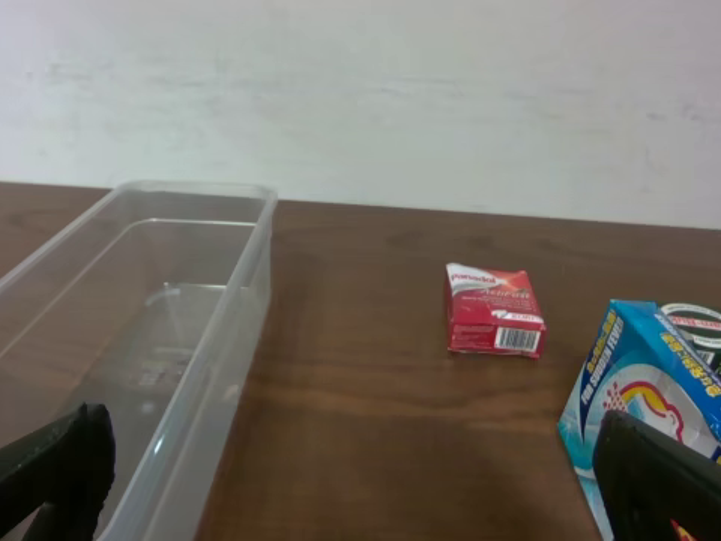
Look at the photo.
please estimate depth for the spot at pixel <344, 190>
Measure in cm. approx. 59.6 cm
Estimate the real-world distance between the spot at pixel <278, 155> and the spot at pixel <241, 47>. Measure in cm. approx. 12.4 cm
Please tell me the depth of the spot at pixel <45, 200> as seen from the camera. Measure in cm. approx. 59.8 cm
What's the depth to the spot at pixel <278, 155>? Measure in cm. approx. 58.2 cm
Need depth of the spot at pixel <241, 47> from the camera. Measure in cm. approx. 52.1 cm
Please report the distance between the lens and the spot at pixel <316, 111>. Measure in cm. approx. 54.9 cm
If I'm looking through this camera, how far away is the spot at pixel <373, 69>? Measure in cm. approx. 52.0 cm
